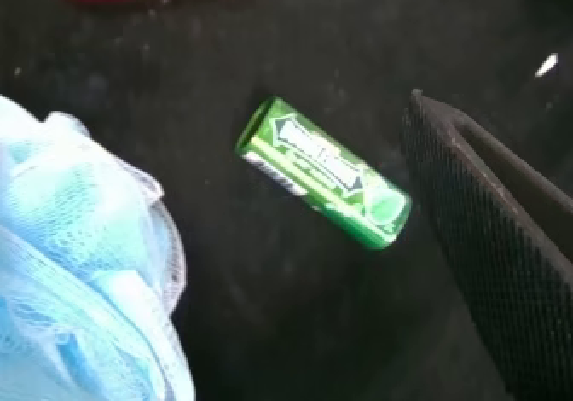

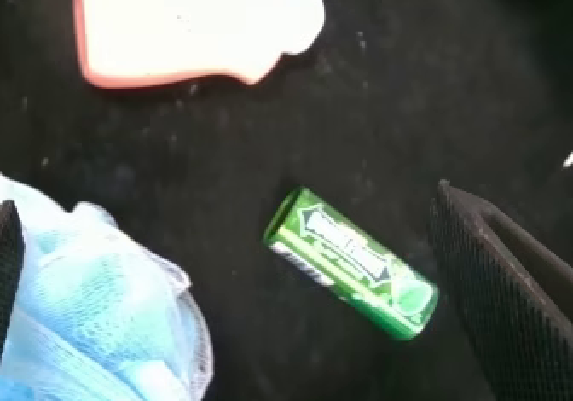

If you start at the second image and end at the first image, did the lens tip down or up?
Down.
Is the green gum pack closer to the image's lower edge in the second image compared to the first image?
Yes.
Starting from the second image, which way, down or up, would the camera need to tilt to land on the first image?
Down.
